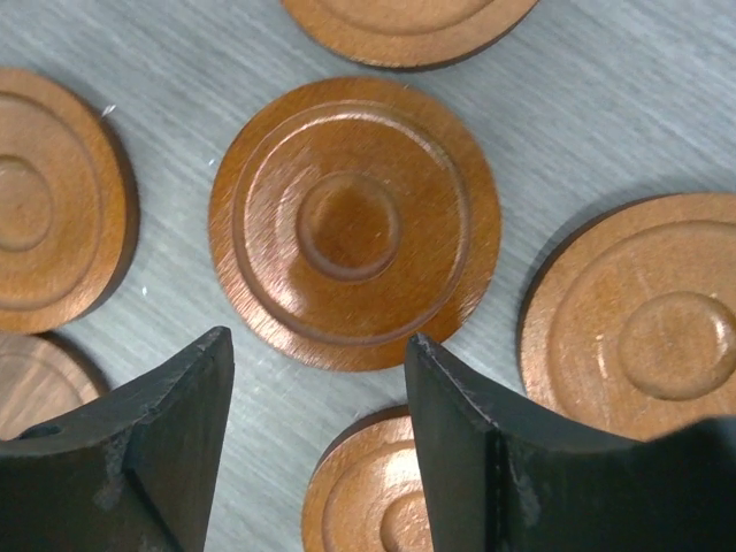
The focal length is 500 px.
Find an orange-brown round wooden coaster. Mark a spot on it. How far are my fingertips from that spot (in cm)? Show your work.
Where the fingertips would meet: pixel (317, 342), depth ≈ 14.9 cm
Orange-brown round wooden coaster: pixel (355, 207), depth ≈ 18.8 cm
Forward = object depth - fingertip depth = 18.8 - 14.9 = 3.9 cm
Right of the fingertips ≈ 1.4 cm
Down from the fingertips ≈ -4.6 cm
Straight-line distance = sqrt(forward^2 + right^2 + down^2) = sqrt(3.9^2 + 1.4^2 + (-4.6)^2) = 6.2 cm
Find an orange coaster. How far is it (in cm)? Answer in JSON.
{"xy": [16, 201], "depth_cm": 21.1}
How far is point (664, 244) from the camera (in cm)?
16.9
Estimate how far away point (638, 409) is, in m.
0.180
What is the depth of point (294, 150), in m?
0.185
